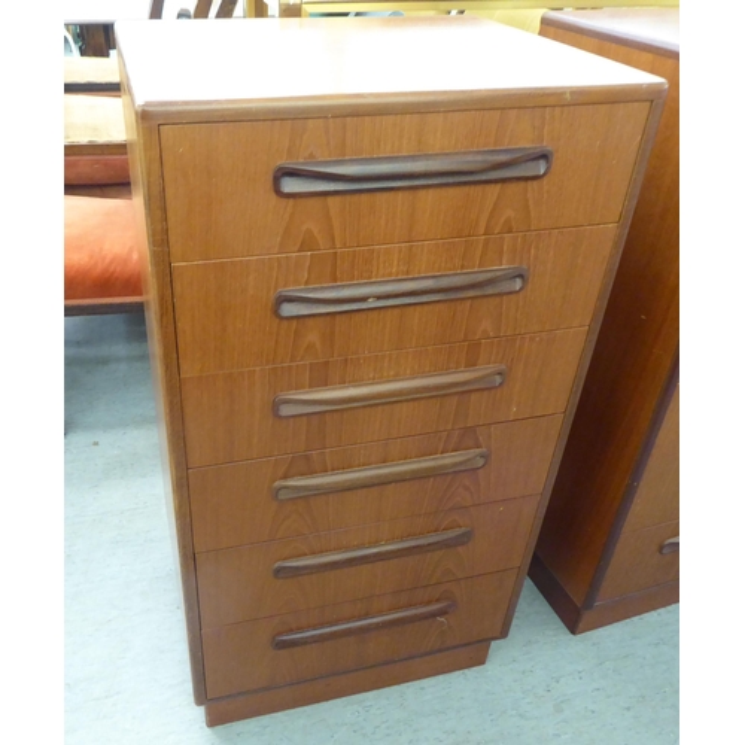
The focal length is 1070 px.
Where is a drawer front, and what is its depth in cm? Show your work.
Pixel: (294, 224)
Edges: (169, 197), (633, 161)
Size in the image = sqrt((633 - 169)^2 + (197 - 161)^2) = 465 px
Physical size ≈ 51.9 cm
Distance from the camera = focal length * physical size / size in the image = 1070 * 51.9 / 465 = 119.4 cm
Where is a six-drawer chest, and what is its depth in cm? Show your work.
Pixel: (367, 327)
Edges: (313, 702), (409, 23)
Size in the image = sqrt((409 - 313)^2 + (702 - 23)^2) = 686 px
Physical size ≈ 83.6 cm
Distance from the camera = focal length * physical size / size in the image = 1070 * 83.6 / 686 = 130.4 cm
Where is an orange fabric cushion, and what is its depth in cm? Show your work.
Pixel: (100, 249)
Edges: (93, 197), (106, 297)
Size in the image = sqrt((106 - 93)^2 + (297 - 197)^2) = 101 px
Physical size ≈ 20.0 cm
Distance from the camera = focal length * physical size / size in the image = 1070 * 20.0 / 101 = 211.9 cm
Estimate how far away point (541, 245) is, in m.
1.301
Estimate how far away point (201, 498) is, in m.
1.363
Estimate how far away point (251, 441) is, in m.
1.339
